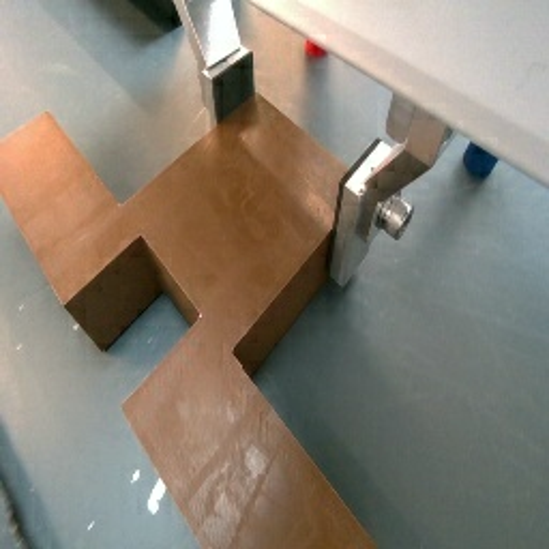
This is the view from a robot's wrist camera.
Along the camera's viewing axis, the point at column 153, row 159 is 175 millimeters out.
Along the camera's viewing axis, the stem at column 236, row 215 is 131 millimeters out.
The distance of the point at column 153, row 159 from the stem at column 236, row 215 is about 71 millimeters.
Judging by eye, the point at column 417, row 144 is 94 millimeters from the camera.
Going straight from the point at column 176, row 101 to the point at column 417, row 144 covers 144 millimeters.
The point at column 121, row 419 sits 124 millimeters from the camera.
Depth-wise, the point at column 176, row 101 exceeds the point at column 116, row 335 by 56 millimeters.
In camera coordinates, the point at column 67, row 224 has a depth of 128 millimeters.
